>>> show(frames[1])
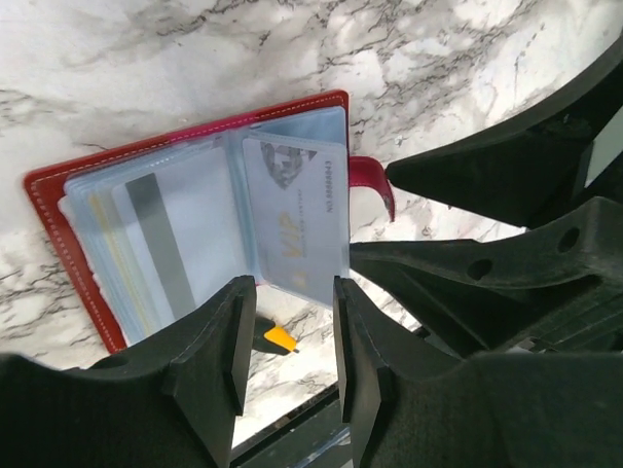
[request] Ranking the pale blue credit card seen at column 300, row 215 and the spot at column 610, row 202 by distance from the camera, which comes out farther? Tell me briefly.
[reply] The pale blue credit card seen at column 300, row 215 is deeper.
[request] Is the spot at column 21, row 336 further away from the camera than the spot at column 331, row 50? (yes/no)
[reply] no
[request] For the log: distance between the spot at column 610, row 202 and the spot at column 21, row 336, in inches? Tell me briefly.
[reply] I'd say 8.9 inches.
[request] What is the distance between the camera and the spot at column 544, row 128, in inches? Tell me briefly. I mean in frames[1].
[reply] Its depth is about 6.3 inches.
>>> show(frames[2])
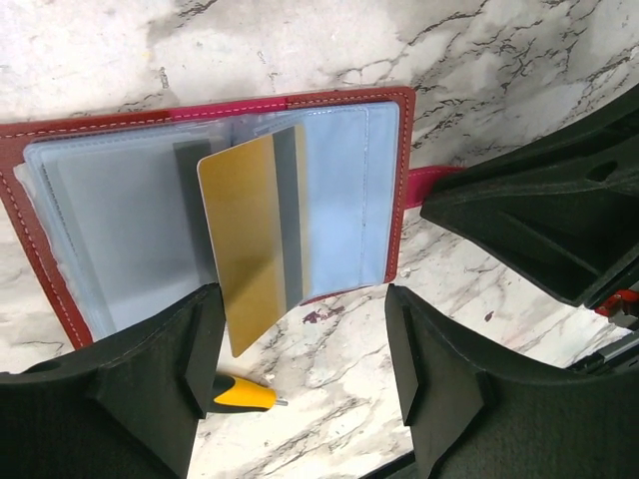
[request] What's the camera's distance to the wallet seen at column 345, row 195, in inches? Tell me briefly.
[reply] It's about 6.9 inches away.
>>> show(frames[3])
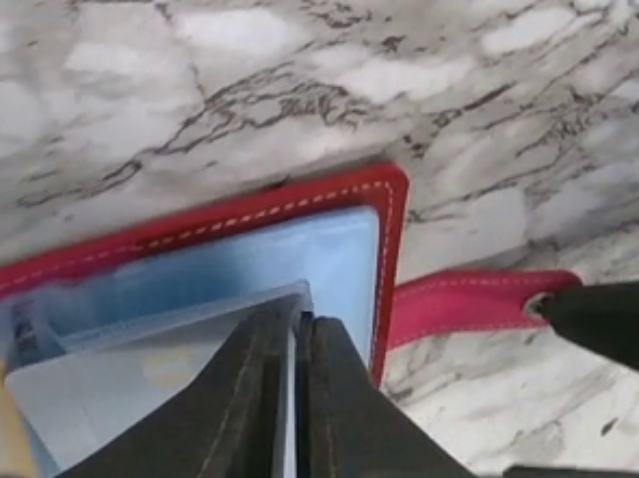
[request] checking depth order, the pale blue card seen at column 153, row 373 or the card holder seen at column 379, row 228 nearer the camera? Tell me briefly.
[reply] The nearer one is the pale blue card.
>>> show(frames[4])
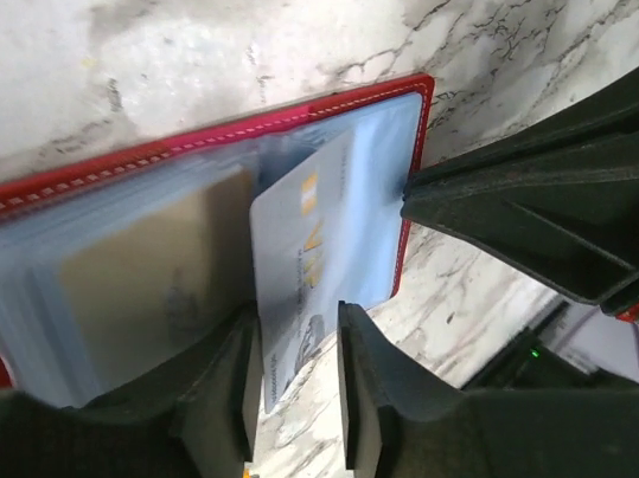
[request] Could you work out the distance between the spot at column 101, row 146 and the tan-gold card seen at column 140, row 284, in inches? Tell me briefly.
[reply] roughly 1.3 inches
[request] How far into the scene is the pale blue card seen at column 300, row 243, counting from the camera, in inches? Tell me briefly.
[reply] Depth: 5.5 inches.
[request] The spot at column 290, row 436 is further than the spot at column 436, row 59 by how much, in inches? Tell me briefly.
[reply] About 2.8 inches.
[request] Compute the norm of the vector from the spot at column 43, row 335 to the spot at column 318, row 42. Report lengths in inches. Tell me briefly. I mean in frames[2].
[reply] Around 6.4 inches.
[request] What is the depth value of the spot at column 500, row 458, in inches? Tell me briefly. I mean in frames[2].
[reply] 2.4 inches.
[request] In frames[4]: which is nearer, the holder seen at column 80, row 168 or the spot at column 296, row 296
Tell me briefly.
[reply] The holder seen at column 80, row 168 is in front.
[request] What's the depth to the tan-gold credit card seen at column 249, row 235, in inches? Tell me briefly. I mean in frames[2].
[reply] Approximately 5.8 inches.
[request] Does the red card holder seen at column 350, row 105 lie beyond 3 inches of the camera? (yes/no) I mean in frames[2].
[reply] yes
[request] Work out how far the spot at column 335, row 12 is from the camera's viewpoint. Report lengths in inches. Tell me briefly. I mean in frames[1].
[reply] Approximately 7.9 inches.
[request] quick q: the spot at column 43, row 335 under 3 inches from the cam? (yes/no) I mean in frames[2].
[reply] no
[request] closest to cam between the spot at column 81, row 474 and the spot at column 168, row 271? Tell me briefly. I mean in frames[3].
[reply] The spot at column 81, row 474 is nearer the lens.
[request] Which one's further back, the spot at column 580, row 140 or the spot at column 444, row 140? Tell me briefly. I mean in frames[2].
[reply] Probably the spot at column 444, row 140.
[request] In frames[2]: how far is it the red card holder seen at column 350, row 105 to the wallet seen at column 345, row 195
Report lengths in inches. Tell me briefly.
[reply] I'd say 1.5 inches.
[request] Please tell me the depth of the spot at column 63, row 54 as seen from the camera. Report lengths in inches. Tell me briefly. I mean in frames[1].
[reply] The depth is 5.7 inches.
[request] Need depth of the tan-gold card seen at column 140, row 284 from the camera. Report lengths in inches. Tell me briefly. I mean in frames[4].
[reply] Roughly 4.4 inches from the viewpoint.
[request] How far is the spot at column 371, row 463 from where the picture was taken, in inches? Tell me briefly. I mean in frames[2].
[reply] The depth is 13.4 inches.
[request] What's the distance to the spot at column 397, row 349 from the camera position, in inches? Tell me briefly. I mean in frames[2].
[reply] I'd estimate 5.1 inches.
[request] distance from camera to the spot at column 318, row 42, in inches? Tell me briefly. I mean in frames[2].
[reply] It's about 5.8 inches away.
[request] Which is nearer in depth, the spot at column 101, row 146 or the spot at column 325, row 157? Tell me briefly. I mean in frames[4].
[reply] Going with the spot at column 101, row 146.
